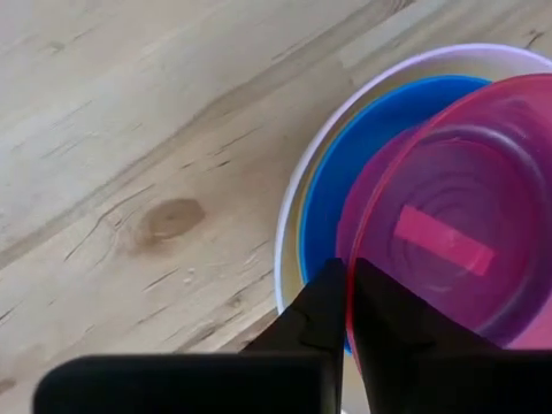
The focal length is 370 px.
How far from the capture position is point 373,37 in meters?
0.177

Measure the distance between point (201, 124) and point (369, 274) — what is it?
11.2cm

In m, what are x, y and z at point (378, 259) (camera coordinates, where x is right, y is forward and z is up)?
(0.039, 0.138, -0.020)

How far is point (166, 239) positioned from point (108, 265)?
27mm

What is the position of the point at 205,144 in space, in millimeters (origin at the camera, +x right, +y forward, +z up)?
(-31, 172, 28)

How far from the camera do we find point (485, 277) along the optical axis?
0.475ft

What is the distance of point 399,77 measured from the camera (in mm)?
166

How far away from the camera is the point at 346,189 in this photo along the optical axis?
0.456 ft

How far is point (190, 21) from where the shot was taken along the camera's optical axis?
0.536 feet

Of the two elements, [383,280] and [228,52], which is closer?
[383,280]

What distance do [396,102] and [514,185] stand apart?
0.059 metres

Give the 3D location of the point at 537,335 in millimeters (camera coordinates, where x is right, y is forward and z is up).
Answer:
(103, 136, -51)

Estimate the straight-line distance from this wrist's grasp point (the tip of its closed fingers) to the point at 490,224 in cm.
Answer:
7.5

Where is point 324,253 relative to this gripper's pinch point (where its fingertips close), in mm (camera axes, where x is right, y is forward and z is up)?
(-3, 31, 1)

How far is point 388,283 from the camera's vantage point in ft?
0.275

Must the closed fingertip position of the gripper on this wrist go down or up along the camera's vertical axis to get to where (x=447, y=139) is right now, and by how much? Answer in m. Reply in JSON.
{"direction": "up", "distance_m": 0.044}

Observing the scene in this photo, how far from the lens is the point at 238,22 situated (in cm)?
16.7

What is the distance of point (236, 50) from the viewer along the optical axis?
0.552 feet

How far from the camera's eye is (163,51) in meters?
0.164

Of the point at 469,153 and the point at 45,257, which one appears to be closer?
the point at 469,153

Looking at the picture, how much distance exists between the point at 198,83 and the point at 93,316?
0.378 ft

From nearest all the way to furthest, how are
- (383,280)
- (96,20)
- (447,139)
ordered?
(383,280) < (447,139) < (96,20)

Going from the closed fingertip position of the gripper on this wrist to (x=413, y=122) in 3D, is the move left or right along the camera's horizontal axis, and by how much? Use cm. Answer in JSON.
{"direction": "right", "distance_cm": 3.2}

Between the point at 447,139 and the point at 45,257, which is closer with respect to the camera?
the point at 447,139

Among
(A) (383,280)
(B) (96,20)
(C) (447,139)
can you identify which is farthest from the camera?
(B) (96,20)

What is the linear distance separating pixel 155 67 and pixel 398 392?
155 millimetres

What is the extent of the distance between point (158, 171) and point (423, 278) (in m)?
0.122
